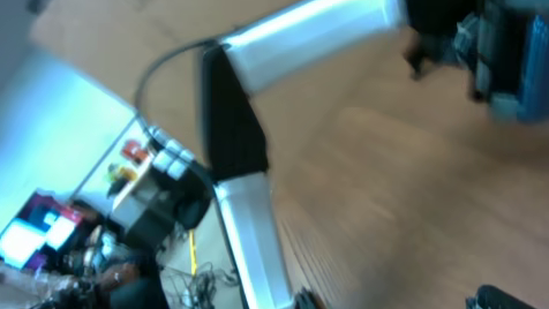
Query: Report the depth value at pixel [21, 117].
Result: 280.4 centimeters
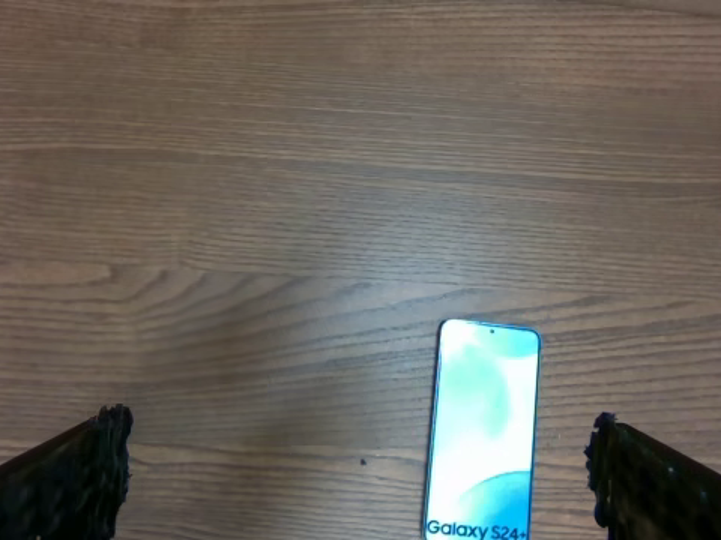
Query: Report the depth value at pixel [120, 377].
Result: 33.8 centimeters
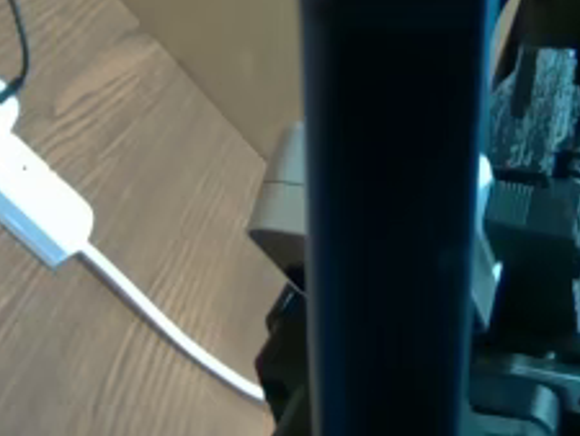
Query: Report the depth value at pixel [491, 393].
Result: 18.3 centimeters
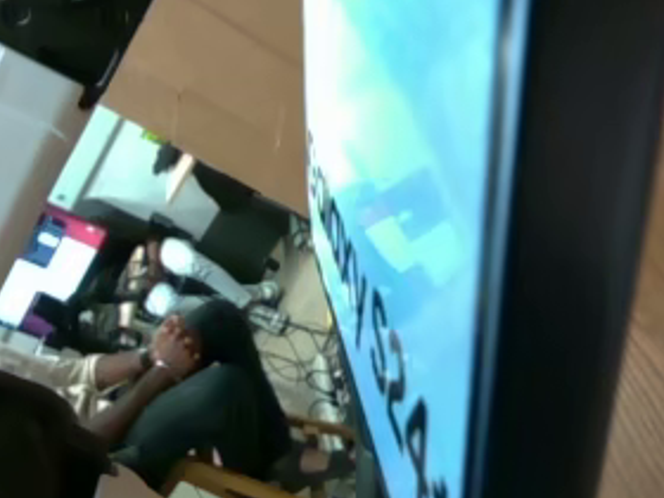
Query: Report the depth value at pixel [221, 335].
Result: 205.4 centimeters
